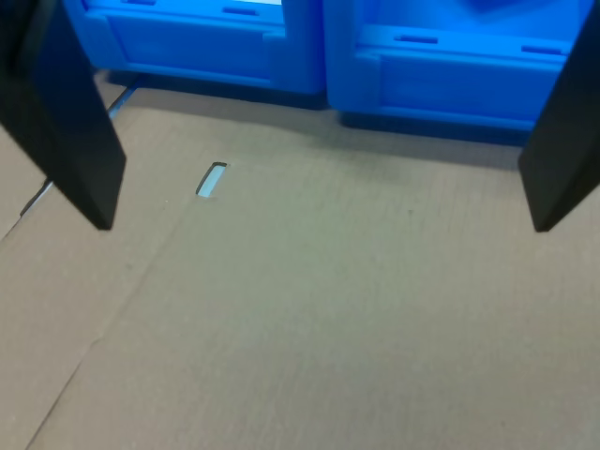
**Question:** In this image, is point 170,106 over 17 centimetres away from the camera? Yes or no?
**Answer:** Yes

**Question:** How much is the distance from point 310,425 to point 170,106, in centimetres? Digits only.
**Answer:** 21.9

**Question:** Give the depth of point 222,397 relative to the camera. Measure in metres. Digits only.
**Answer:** 0.226

